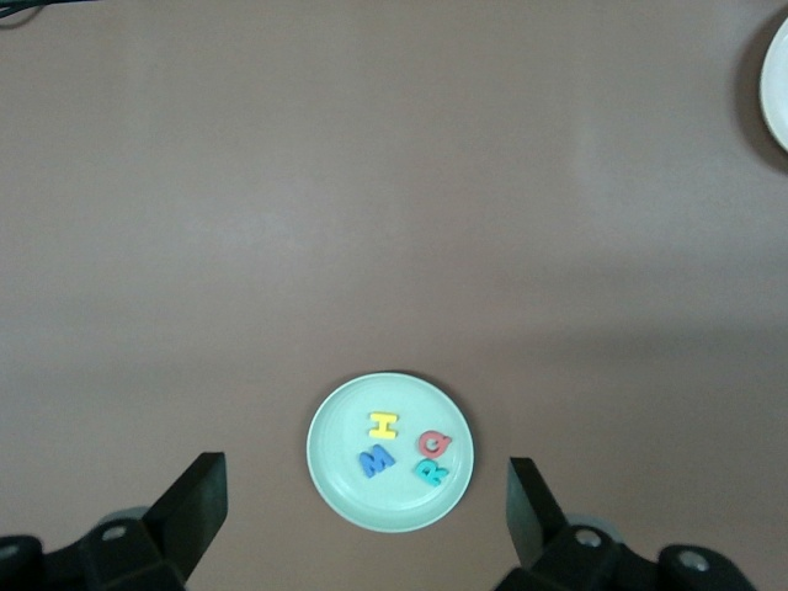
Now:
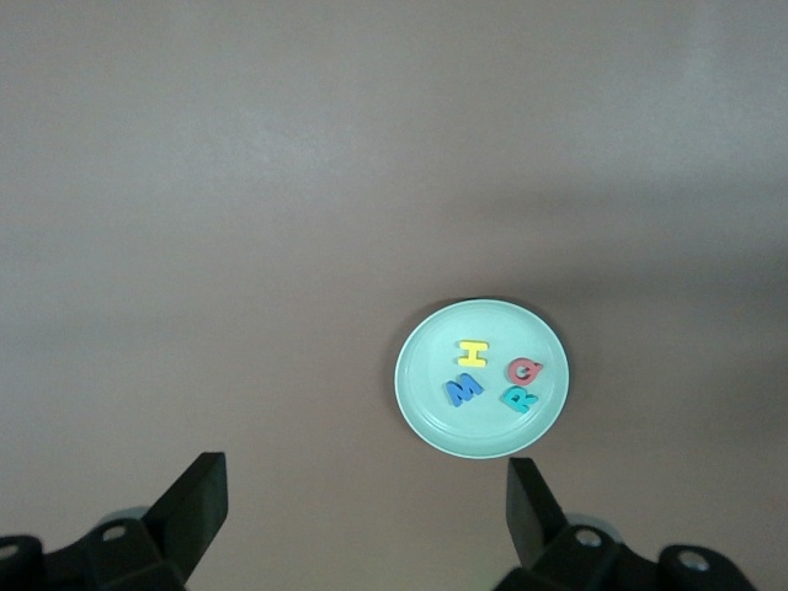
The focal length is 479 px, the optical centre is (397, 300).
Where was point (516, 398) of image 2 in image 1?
[427, 471]
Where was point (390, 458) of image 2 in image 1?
[307, 529]
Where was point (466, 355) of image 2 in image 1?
[376, 426]
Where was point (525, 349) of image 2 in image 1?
[434, 422]
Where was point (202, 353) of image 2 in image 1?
[131, 418]
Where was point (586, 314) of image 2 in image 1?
[492, 389]
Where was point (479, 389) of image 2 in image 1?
[391, 461]
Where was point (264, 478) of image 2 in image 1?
hidden
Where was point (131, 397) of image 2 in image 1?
[61, 459]
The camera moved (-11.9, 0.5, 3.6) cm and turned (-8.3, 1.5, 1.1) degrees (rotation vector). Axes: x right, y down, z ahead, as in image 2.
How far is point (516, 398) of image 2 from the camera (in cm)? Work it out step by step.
Same point in image 1: (427, 471)
Lens distortion: small
Corrected for the turn = (427, 471) rotated by (8.3, -1.5, -1.1) degrees = (416, 395)
Parallax in x = 416 - 516 = -100 px
Pixels from centre = 416 - 397 = 19 px
Depth = (focal length · move right - pixels from centre · move ahead) / parallax = (479 · (-11.9) - 19 · 3.6) / (-100) = (-5700.1 - 68.4) / (-100) = -5768.5 / (-100) = 57.7 cm
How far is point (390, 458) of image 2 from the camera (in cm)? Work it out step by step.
Same point in image 1: (307, 529)
Lens distortion: small
Corrected for the turn = (307, 529) rotated by (8.3, -1.5, -1.1) degrees = (303, 451)
Parallax in x = 303 - 390 = -87 px
Pixels from centre = 303 - 397 = -94 px
Depth = (focal length · move right - pixels from centre · move ahead) / parallax = (479 · (-11.9) - (-94) · 3.6) / (-87) = (-5700.1 - (-338.4)) / (-87) = -5361.7 / (-87) = 61.6 cm
